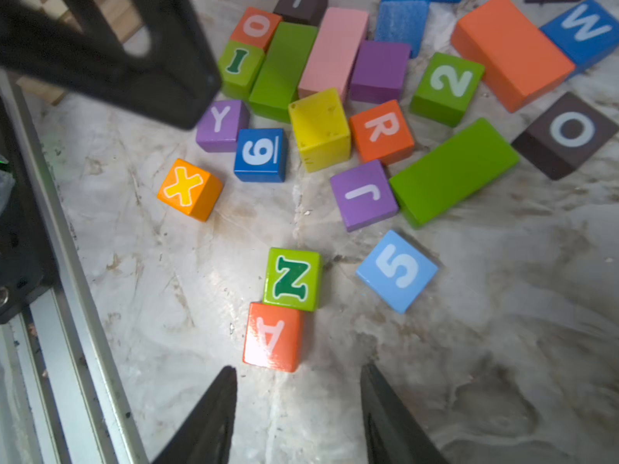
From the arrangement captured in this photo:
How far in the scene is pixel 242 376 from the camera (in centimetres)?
15.1

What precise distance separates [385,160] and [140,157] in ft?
0.58

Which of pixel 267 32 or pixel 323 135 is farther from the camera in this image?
pixel 267 32

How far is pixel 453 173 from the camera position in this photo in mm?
140

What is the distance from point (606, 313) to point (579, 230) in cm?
3.8

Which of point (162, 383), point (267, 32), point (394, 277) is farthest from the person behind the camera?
point (267, 32)

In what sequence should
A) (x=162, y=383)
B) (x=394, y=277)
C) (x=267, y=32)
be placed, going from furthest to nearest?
(x=267, y=32), (x=162, y=383), (x=394, y=277)

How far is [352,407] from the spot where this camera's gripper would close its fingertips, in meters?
0.06

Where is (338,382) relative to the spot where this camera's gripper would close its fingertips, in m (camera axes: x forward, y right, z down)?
(0.047, 0.019, 0.026)

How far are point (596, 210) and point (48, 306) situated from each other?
0.34 m

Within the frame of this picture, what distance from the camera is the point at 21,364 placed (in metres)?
0.17

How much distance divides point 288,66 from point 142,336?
189 mm

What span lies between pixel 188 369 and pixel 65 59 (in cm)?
16.0

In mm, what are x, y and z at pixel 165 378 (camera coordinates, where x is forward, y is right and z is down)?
(157, -89, 84)

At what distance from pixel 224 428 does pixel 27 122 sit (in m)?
0.30

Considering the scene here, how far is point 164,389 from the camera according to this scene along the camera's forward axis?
0.16m

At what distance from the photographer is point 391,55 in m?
0.16

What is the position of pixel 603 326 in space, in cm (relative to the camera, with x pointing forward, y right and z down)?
(13.1, 14.0, 4.2)

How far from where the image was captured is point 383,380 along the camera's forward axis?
85 mm

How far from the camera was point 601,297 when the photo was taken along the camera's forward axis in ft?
0.44

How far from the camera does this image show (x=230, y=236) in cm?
16.8

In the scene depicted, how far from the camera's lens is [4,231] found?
0.19 m

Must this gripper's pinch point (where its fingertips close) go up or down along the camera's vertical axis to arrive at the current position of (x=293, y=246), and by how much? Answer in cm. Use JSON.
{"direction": "up", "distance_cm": 4.2}

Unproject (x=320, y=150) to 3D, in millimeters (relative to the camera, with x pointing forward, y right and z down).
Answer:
(146, 6, -42)

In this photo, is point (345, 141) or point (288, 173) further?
point (288, 173)

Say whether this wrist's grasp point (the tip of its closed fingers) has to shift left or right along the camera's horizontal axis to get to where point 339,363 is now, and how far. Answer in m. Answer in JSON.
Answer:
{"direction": "right", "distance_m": 0.019}
